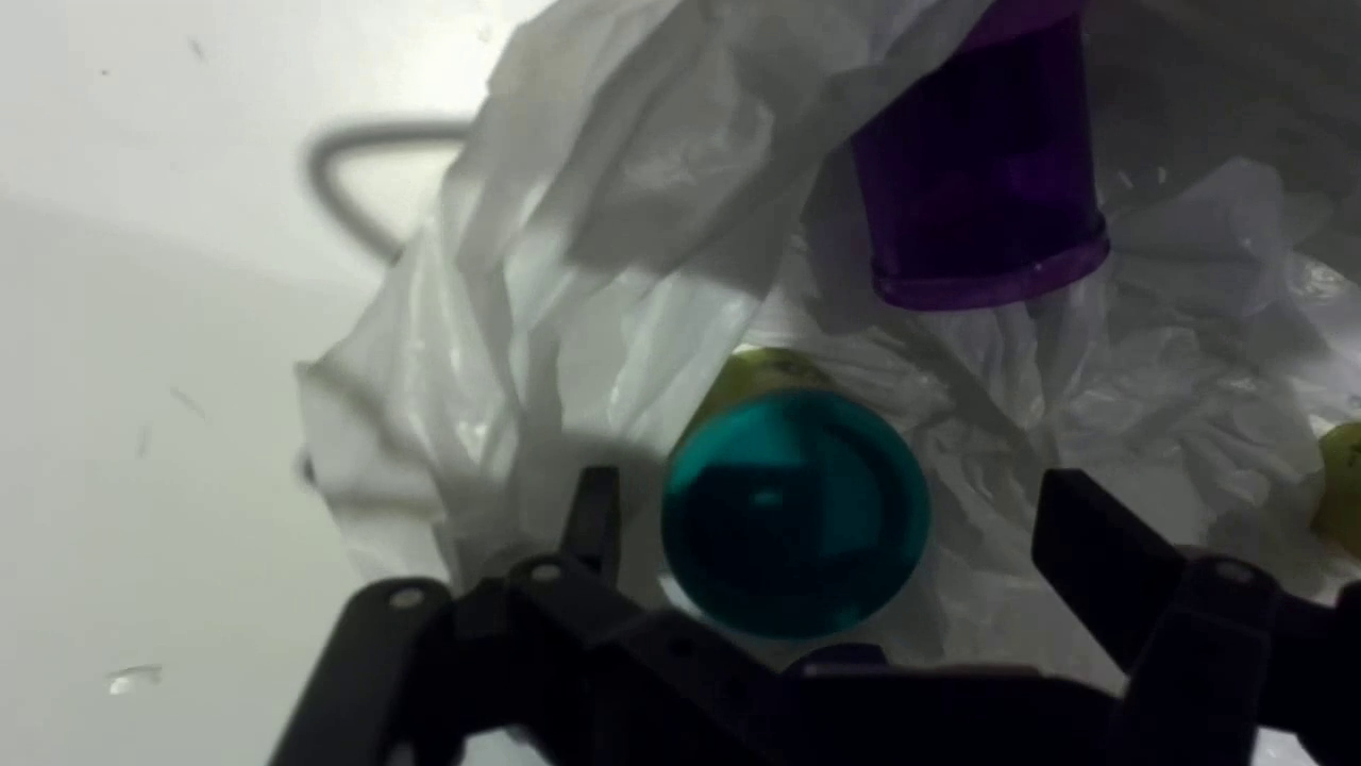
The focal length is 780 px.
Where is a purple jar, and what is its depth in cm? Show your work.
Location: (978, 181)
Opposite edges: (856, 168), (1091, 143)
Apparent size = √((1091 - 856)² + (168 - 143)²) = 236 px
Real size ≈ 4.4 cm
Depth = focal length · real size / apparent size = 780 · 4.4 / 236 = 14.5 cm
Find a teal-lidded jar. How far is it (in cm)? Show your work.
Location: (792, 521)
Opposite edges: (678, 582), (908, 449)
Apparent size = √((908 - 678)² + (582 - 449)²) = 266 px
Real size ≈ 4.9 cm
Depth = focal length · real size / apparent size = 780 · 4.9 / 266 = 14.4 cm
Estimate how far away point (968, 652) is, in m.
0.208
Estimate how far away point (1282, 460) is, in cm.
19.3
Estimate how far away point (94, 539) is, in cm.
20.1
